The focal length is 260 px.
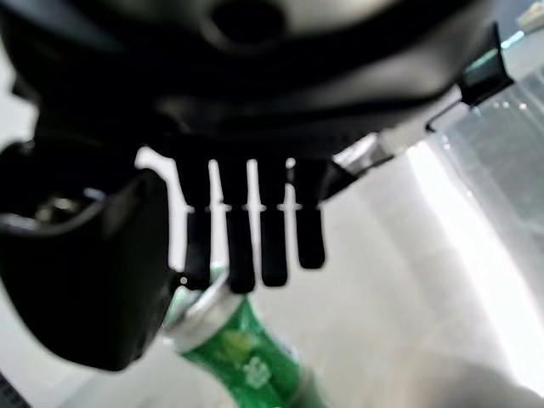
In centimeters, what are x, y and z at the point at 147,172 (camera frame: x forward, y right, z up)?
(6.6, -3.2, 1.1)

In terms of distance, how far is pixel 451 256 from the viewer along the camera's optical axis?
8.69 inches

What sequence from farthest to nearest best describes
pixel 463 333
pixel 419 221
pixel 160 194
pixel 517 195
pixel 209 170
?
pixel 419 221 → pixel 517 195 → pixel 463 333 → pixel 209 170 → pixel 160 194

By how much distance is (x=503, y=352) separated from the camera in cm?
12.9

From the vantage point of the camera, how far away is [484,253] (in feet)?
0.65

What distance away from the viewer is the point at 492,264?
0.18 m

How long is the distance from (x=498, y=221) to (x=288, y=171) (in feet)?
0.74

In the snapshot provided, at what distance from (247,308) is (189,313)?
0.03 m

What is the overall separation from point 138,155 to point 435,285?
8.97 inches

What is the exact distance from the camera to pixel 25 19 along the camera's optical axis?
0.144 ft

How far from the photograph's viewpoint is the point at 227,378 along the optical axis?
0.14 m

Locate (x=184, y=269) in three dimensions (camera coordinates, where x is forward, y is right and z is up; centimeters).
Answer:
(10.1, -3.4, -2.3)

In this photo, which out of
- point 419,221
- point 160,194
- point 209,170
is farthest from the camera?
point 419,221

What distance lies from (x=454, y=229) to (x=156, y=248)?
280 millimetres

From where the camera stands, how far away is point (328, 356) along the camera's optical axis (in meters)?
0.23

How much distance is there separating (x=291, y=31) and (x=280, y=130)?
0.075 ft

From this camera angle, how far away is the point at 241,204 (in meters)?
0.10

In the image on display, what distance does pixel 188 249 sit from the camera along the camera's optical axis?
0.11 meters

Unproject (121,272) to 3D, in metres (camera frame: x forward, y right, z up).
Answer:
(0.061, -0.035, -0.014)

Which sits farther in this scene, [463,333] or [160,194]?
[463,333]

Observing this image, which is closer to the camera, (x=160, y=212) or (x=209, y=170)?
(x=160, y=212)

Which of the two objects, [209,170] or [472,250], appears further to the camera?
[472,250]

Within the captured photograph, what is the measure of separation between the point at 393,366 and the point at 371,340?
1.36 inches
